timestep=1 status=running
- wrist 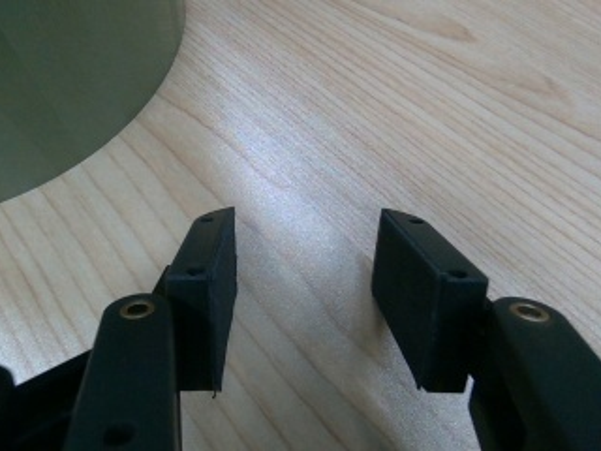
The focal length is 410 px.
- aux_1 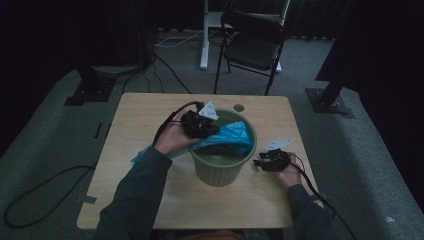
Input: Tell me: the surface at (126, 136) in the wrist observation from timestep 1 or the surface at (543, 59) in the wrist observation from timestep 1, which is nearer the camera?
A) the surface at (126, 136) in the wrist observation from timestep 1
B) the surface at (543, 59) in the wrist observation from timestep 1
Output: A
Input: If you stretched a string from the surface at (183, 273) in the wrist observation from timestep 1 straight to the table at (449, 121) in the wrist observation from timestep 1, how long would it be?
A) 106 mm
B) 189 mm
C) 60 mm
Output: A
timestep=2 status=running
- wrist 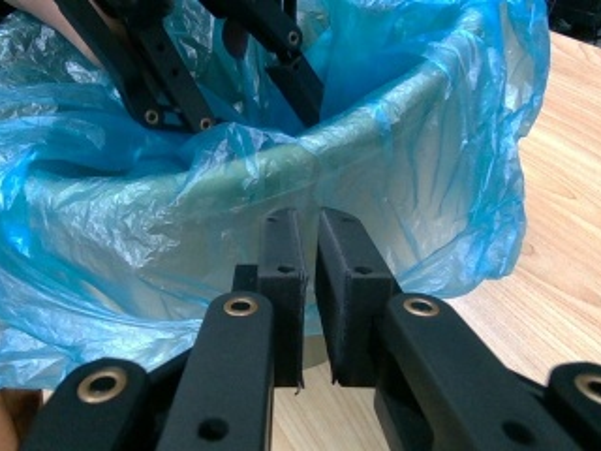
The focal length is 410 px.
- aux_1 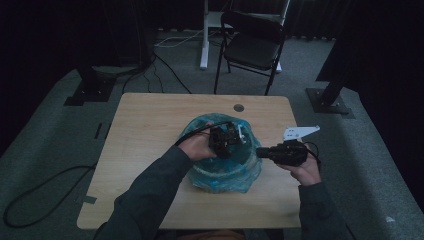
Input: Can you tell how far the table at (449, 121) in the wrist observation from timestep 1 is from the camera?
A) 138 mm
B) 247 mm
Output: A
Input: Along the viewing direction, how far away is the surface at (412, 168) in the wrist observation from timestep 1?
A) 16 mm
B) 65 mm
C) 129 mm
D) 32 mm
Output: C
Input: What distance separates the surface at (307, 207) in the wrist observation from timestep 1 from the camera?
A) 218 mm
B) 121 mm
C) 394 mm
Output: B
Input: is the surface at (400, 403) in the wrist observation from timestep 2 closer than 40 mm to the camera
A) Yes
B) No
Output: B
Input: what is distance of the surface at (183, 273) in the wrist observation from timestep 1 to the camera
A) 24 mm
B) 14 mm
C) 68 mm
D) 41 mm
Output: C
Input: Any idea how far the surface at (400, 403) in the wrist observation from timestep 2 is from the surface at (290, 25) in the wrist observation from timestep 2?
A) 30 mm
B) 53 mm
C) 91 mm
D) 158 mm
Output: D
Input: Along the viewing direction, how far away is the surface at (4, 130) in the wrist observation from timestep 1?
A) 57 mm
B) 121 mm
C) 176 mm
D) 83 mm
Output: D
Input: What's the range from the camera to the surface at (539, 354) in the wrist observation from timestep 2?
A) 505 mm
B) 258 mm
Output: B
